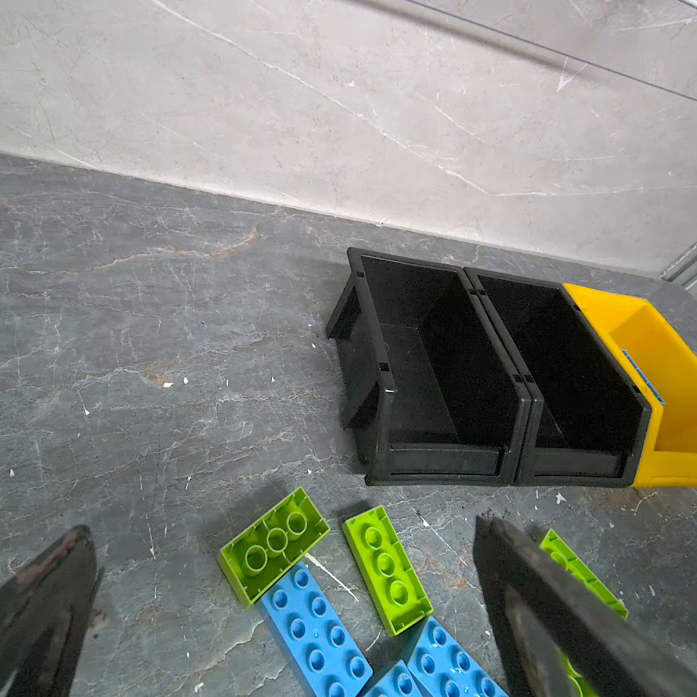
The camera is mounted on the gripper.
(1) Estimate depth: the upturned green brick at (x=275, y=543).
Solution: 24 cm.
